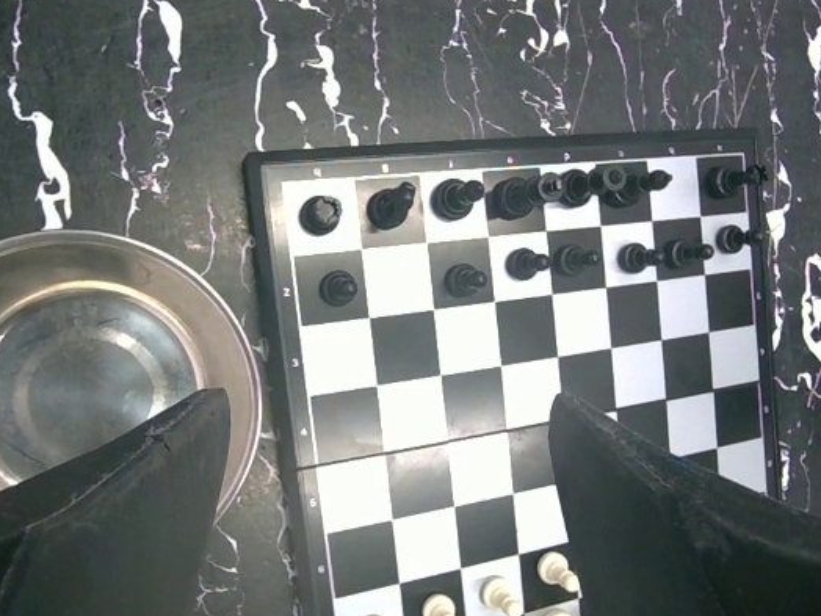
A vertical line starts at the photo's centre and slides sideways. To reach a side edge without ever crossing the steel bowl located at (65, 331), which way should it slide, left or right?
Right.

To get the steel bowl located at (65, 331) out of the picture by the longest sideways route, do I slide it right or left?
Right.

